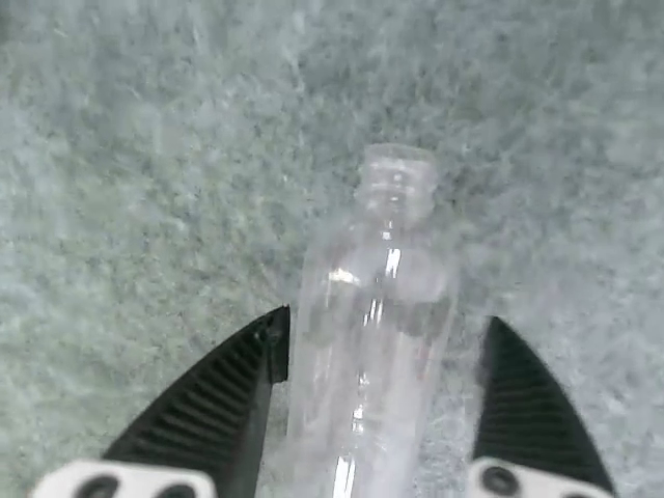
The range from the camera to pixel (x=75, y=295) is 152 mm.
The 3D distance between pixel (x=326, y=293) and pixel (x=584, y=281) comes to 81 mm.
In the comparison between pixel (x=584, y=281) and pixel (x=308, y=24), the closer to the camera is pixel (x=308, y=24).
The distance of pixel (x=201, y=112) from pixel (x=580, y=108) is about 102 mm.
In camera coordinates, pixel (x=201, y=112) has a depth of 128 mm.
